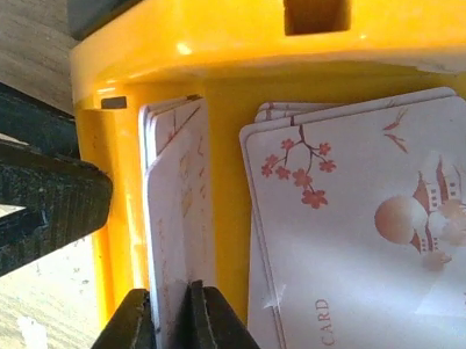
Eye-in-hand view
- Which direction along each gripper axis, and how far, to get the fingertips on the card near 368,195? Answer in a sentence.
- Go 5.1 cm to the right, 1.0 cm up and 3.0 cm forward.
